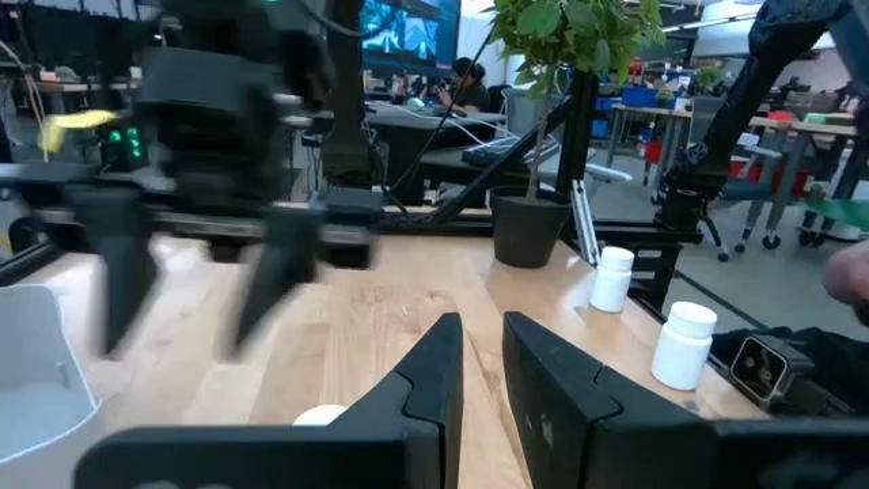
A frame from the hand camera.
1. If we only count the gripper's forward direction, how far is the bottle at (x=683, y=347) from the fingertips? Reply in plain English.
0.235 m.
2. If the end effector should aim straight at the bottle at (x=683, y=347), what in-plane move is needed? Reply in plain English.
Adjust 0.204 m to the right and 0.155 m down.
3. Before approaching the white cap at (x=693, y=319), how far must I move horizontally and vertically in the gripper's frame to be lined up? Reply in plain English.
The in-plane displacement from the gripper axis to the white cap at (x=693, y=319) amounts to 0.208 m to the right and 0.129 m down.
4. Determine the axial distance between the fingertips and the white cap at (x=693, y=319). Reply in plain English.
Estimated 0.237 m.
